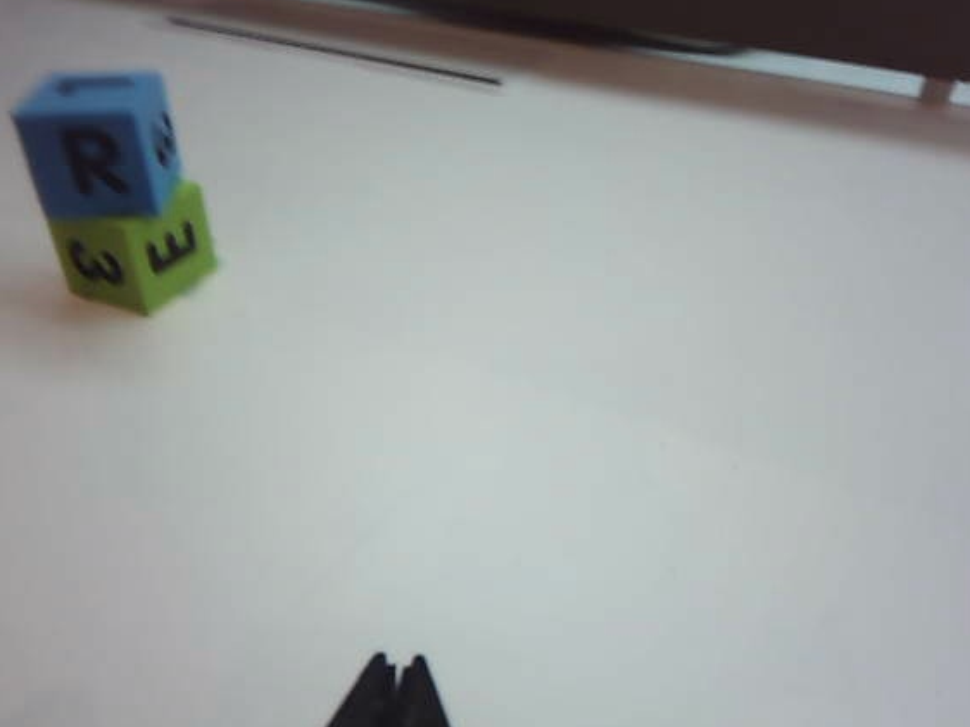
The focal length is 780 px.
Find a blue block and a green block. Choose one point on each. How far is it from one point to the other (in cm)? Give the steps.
Blue block: pixel (95, 132), depth ≈ 33.0 cm
Green block: pixel (123, 261), depth ≈ 36.3 cm
Gap in the image plane ≈ 4.9 cm
Depth gap = 36.3 - 33.0 = 3.3 cm
Straight-line distance = √(gap in the image plane² + depth gap²) = √(4.9² + 3.3²) = 5.9 cm
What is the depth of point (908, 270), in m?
0.426
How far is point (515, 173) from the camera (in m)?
0.516
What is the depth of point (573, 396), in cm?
33.9
